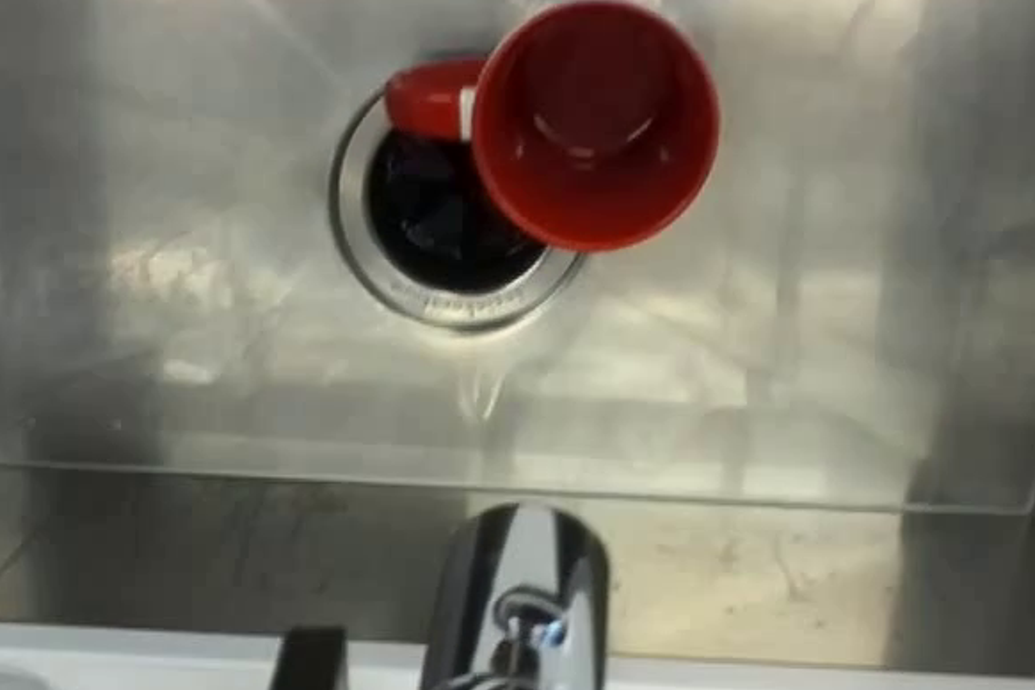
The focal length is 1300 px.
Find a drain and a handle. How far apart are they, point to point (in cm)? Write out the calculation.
Drain: pixel (452, 264), depth ≈ 60.6 cm
Handle: pixel (427, 95), depth ≈ 47.9 cm
Difference in the image plane ≈ 3.9 cm
Depth difference = 60.6 − 47.9 = 12.7 cm
Distance = √(difference in the image plane² + depth difference²) = √(3.9² + 12.7²) = 13.3 cm
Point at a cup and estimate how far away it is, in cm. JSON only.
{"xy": [578, 107], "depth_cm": 54.7}
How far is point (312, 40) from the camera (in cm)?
56.0
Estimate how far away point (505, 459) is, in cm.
65.1
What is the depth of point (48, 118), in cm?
58.0
